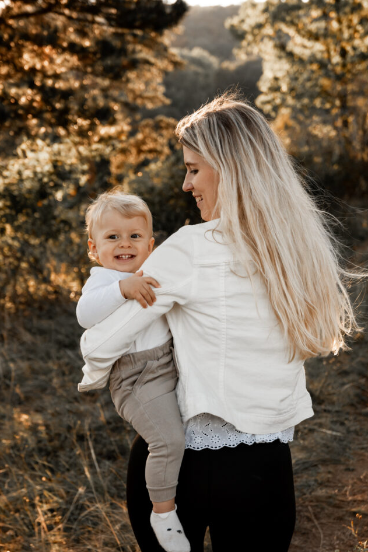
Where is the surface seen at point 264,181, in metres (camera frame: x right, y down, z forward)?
(0.23, -0.27, 1.45)

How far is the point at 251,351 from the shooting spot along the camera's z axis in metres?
1.42

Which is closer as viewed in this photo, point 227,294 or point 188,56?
point 227,294

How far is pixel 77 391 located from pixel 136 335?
3439mm

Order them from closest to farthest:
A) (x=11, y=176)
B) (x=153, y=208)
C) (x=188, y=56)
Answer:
(x=11, y=176) < (x=153, y=208) < (x=188, y=56)

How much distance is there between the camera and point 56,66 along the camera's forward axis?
8.59 m

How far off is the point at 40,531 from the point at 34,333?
3.25 meters

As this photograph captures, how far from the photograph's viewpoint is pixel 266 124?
60.8 inches

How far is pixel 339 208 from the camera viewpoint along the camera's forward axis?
10.4 meters

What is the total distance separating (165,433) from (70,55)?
27.4ft

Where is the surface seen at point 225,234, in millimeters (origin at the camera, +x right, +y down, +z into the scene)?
(114, -115, 1414)

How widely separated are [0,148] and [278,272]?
9.73 metres

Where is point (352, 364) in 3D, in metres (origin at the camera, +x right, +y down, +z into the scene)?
(1.60, 0.84, 4.87)

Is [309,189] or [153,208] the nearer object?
[309,189]

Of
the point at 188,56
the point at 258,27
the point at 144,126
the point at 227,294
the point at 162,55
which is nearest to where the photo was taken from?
the point at 227,294

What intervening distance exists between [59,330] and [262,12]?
16.3 metres

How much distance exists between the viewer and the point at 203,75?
31.1 meters

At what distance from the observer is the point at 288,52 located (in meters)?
17.8

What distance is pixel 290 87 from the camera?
17672 millimetres

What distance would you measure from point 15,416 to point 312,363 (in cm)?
274

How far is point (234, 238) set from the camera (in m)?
1.40

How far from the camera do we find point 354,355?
517 cm

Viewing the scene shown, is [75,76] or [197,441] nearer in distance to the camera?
[197,441]
